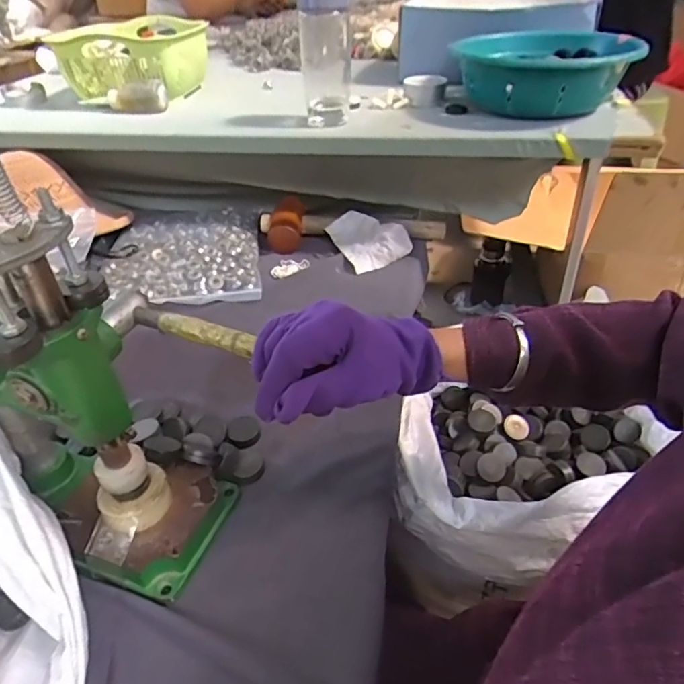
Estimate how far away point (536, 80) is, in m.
0.729
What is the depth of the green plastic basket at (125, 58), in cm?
95.8
